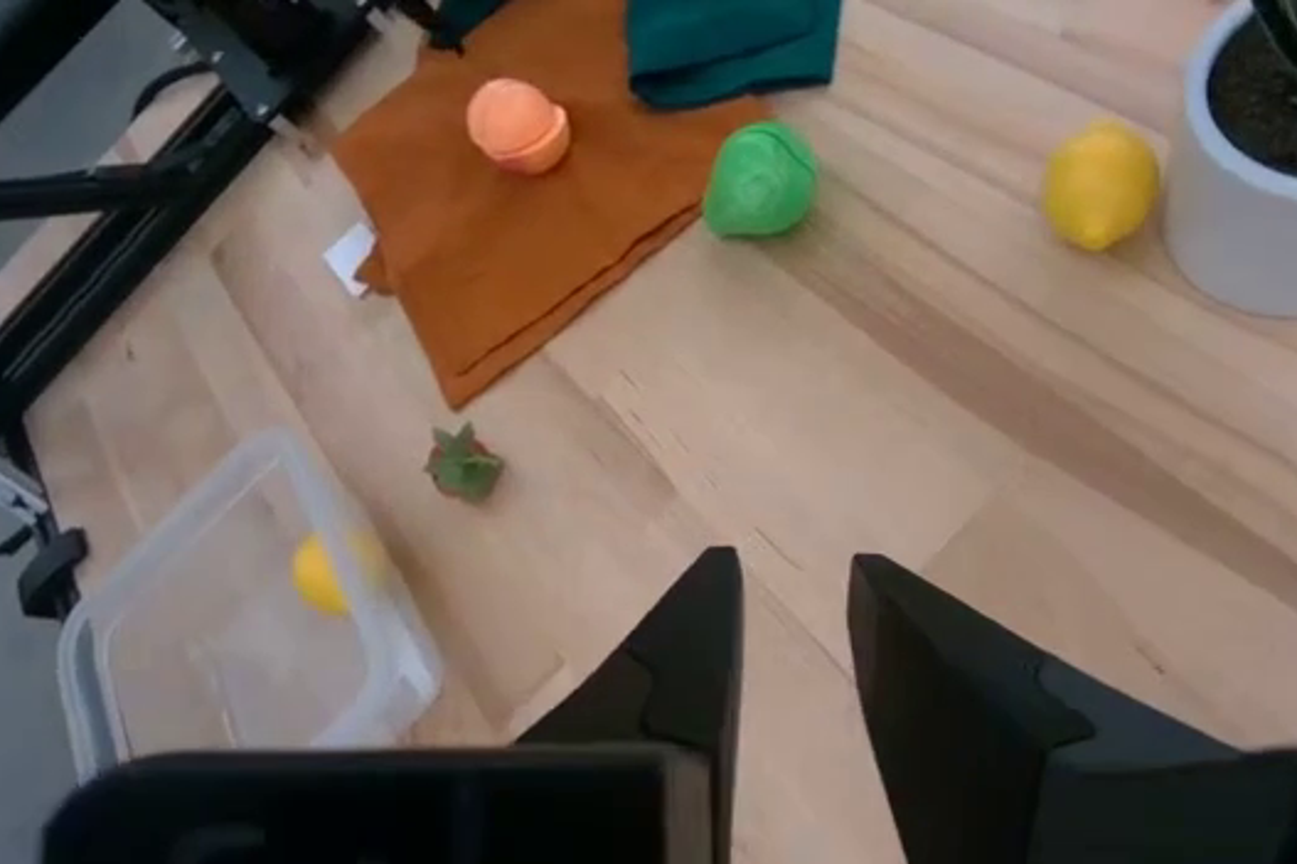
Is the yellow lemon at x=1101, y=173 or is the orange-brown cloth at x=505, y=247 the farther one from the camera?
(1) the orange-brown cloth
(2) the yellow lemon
1
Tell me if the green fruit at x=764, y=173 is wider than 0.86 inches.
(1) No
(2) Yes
2
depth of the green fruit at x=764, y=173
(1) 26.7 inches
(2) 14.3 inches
2
